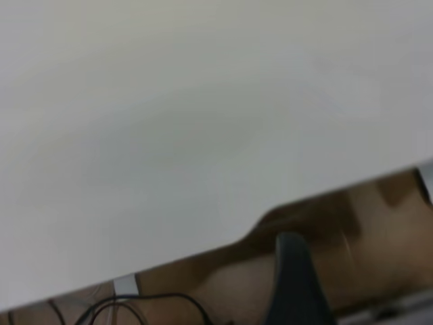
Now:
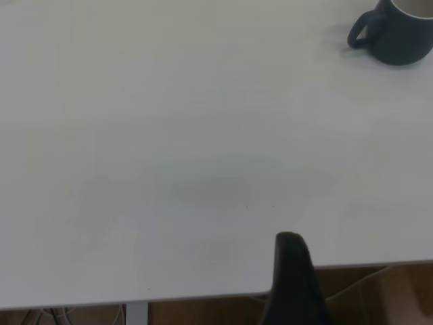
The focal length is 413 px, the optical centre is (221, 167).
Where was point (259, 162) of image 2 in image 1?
[203, 110]
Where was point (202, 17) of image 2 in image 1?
out of view
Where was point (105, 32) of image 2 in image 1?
out of view
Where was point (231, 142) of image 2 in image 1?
[169, 95]
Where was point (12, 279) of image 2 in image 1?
out of view
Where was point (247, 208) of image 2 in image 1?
[200, 162]
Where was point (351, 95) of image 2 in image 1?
[285, 16]
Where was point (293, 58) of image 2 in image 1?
out of view
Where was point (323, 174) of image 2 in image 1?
[271, 110]
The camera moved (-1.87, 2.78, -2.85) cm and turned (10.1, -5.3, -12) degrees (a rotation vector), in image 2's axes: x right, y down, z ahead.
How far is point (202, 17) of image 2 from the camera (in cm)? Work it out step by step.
Match in image 1: out of view, so can't triangulate
Depth ≈ 61.6 cm
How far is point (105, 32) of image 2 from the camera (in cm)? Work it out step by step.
Match in image 1: out of view, so can't triangulate
Depth ≈ 60.4 cm
